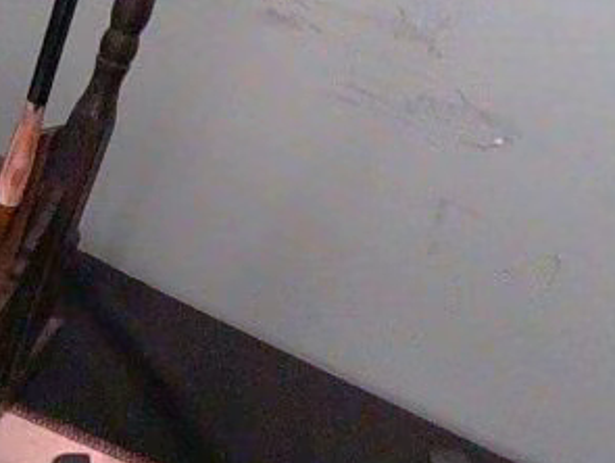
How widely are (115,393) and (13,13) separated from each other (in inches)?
8.29

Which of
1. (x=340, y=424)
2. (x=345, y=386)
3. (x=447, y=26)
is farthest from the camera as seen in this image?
(x=345, y=386)

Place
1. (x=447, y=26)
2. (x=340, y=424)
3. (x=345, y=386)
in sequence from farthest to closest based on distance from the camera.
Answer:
1. (x=345, y=386)
2. (x=340, y=424)
3. (x=447, y=26)

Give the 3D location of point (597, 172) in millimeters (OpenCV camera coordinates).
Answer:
(136, -28, 402)

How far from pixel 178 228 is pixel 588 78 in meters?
0.22

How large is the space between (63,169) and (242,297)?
20.0cm

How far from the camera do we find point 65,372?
1.187 feet

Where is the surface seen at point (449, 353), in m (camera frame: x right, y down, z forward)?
(0.075, 0.065, 0.450)

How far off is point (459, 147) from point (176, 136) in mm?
145

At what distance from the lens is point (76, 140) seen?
0.27m

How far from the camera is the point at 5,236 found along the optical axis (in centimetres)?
27.8

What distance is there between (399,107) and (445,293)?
10.1 centimetres

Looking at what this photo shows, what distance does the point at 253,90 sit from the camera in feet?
1.36

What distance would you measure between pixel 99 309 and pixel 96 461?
4.16 inches

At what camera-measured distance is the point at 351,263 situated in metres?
0.44

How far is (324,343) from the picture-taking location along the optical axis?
0.46m

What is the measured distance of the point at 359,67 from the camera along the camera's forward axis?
0.40m

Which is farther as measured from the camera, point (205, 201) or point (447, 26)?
point (205, 201)

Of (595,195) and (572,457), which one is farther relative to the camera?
(572,457)

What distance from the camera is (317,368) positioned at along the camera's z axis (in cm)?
45.3

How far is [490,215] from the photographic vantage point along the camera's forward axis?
419 millimetres

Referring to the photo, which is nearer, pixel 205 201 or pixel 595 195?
pixel 595 195

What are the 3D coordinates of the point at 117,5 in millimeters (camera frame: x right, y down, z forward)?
(-60, -72, 255)
